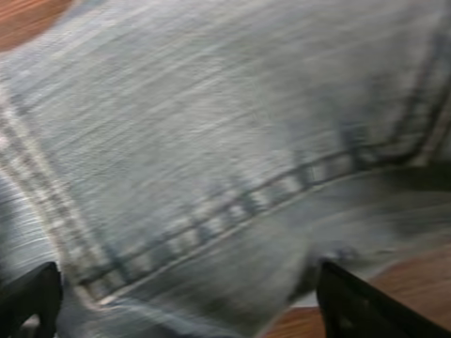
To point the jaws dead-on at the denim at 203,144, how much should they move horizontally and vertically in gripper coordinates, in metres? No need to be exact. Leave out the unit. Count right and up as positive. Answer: 0.01, 0.02
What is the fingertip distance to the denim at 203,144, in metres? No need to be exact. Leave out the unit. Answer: 0.06
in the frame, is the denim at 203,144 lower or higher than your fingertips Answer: higher
